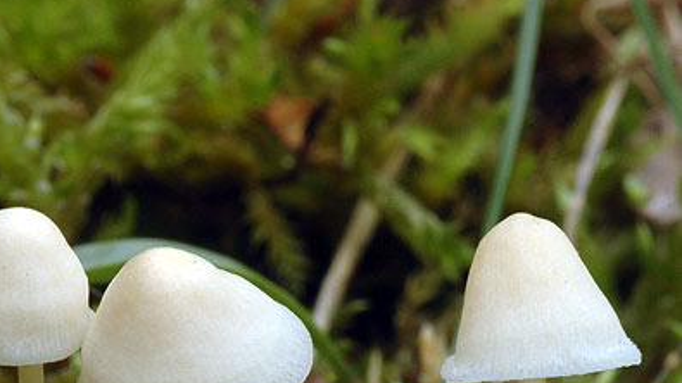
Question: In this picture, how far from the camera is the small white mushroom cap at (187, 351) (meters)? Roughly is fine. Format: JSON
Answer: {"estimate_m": 0.11}

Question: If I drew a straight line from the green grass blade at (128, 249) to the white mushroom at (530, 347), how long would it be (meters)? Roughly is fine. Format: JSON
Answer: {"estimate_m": 0.04}

